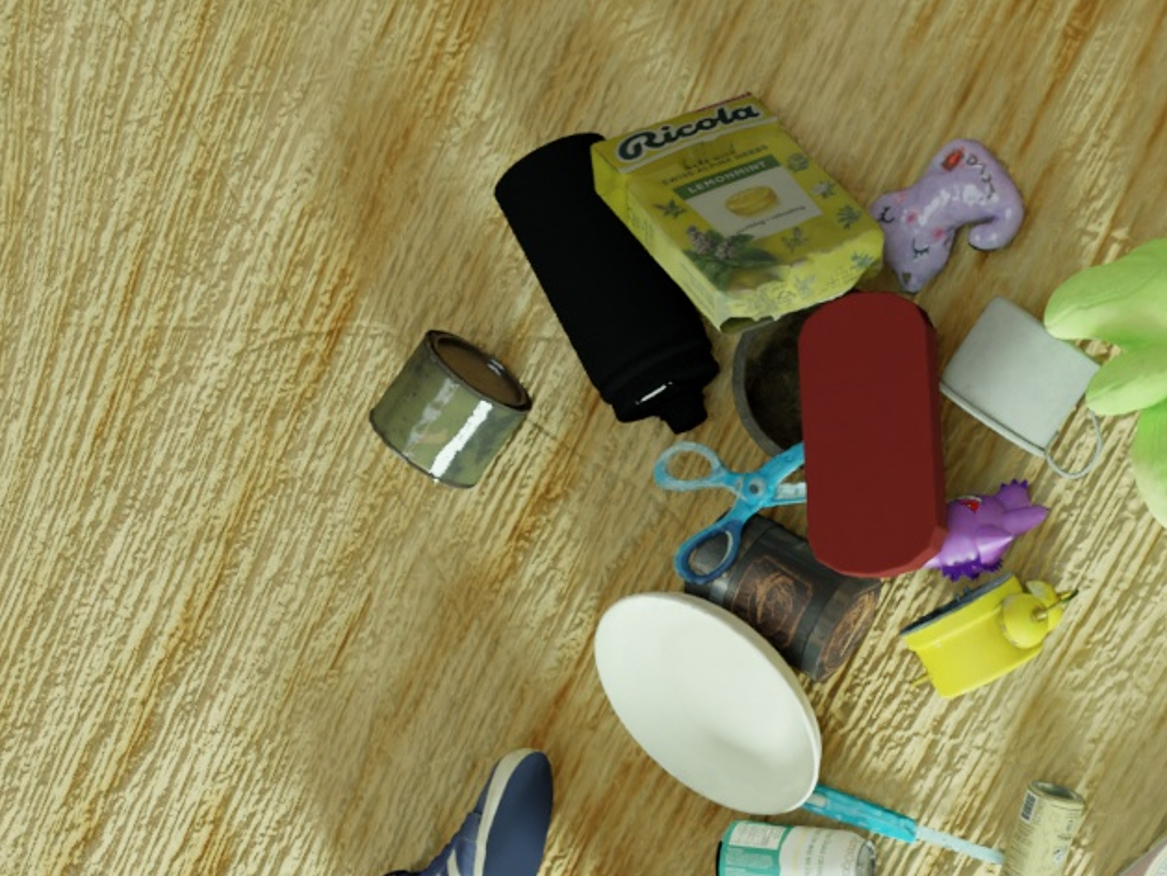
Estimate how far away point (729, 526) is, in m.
1.089
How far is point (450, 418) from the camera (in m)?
1.159
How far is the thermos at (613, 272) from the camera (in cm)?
114.8
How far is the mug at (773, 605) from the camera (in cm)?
113.6
